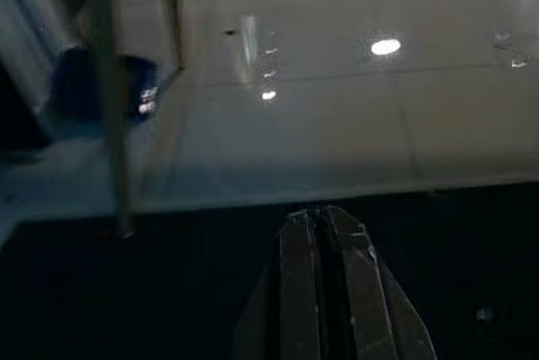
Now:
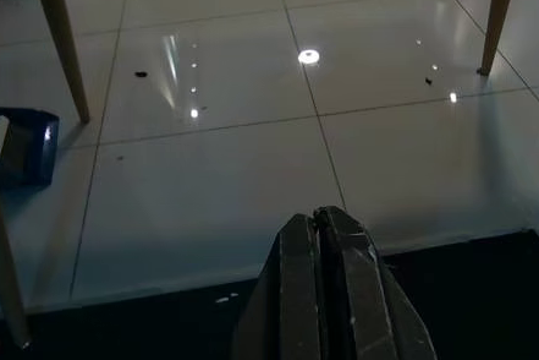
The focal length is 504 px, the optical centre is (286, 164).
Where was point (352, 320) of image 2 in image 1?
on the gripper
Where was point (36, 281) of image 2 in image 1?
[138, 189]
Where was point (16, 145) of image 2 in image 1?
[125, 83]
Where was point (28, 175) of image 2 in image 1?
[134, 108]
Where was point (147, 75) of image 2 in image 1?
[235, 33]
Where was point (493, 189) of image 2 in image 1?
out of view
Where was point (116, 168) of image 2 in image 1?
[207, 107]
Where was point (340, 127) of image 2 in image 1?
[411, 83]
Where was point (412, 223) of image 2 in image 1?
[472, 165]
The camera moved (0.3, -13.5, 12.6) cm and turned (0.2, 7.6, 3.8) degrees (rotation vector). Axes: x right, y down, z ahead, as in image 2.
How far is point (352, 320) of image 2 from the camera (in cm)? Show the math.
Match in image 1: it moves with the camera, so can't triangulate
Estimated depth ≈ 7.2 cm
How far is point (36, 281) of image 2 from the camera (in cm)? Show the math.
Match in image 1: (138, 189)
Lens distortion: small
Corrected for the turn = (138, 189) rotated by (-0.2, -7.6, -3.8) degrees = (64, 205)
Parallax in y = 205 − 281 = -76 px
Pixels from centre = 205 − 164 = 41 px
Depth = (focal length × move down − pixels from centre × move ahead) / parallax = (504 × (-13.5) − 41 × 12.6) / (-76) = (-6804 − 516.6) / (-76) = -7320.6 / (-76) = 96.3 cm
